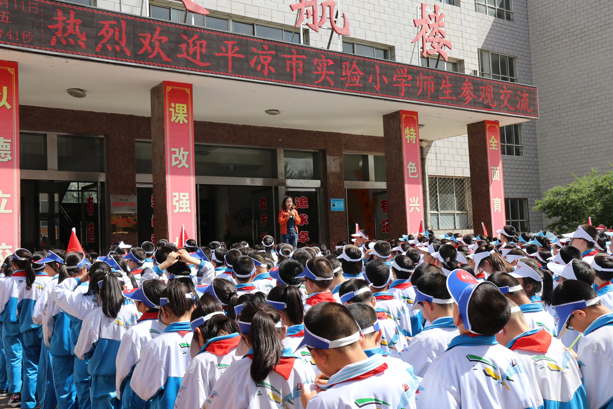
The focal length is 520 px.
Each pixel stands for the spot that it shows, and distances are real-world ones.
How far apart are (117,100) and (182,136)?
2187 millimetres

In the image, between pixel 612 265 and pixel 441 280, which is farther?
pixel 612 265

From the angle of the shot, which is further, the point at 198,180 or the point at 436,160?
the point at 436,160

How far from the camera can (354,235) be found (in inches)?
394

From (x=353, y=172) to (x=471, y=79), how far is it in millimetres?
4604

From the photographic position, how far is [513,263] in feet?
19.0

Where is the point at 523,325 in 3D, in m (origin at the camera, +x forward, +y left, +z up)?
(2.70, -1.12, -0.62)

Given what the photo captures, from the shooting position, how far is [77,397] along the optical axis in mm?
5121

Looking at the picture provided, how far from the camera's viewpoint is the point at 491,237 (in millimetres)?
13758

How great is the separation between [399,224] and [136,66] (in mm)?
7352

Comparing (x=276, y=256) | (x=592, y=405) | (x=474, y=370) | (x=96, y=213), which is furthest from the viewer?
(x=96, y=213)

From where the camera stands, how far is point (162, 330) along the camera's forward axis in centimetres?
365

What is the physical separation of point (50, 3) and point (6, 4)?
610mm

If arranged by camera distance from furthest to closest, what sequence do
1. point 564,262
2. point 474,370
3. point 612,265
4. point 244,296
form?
1. point 564,262
2. point 612,265
3. point 244,296
4. point 474,370

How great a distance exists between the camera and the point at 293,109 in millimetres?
12625

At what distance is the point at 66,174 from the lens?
11820 mm

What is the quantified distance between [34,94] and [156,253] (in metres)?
6.54

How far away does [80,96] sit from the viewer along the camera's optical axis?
35.3 feet

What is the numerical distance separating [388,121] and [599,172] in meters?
9.92

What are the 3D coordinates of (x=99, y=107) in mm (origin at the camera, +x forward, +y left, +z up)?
(11703, 4638, 2183)

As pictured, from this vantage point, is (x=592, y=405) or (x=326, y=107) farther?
(x=326, y=107)

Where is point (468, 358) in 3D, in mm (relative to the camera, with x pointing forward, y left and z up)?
(2230, -691, -659)

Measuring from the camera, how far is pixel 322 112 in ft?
43.2
